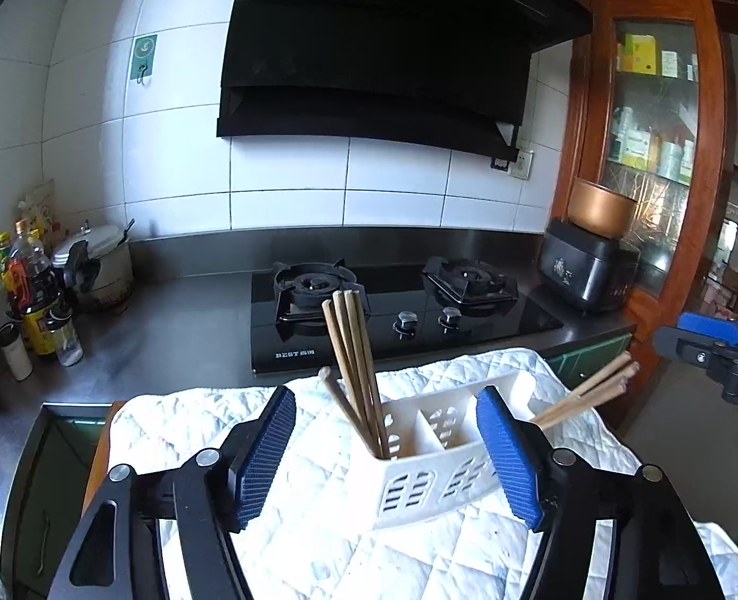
Prompt: the depth at the spot at <162, 358>? Use millimetres. Leave out the unit.
Response: 524

Prompt: Compute the depth of the spot at <378, 98> in camera coordinates. Use millimetres. Leave out the unit.
Response: 755

Prompt: Is it the spot at <359, 561> or the spot at <492, 244> that's farther from the camera?
Response: spot at <492, 244>

Prompt: Looking at this photo, what's the depth of the spot at <343, 341>? Use millimetres. Leave out the unit.
Response: 235

Prompt: How far away from the viewer does the spot at <607, 277> sit? Use millimetres. Leave out the unit.
Response: 753

Prompt: camera to the spot at <447, 215> distance pls
Use millimetres. Leave out the unit.
Response: 1048

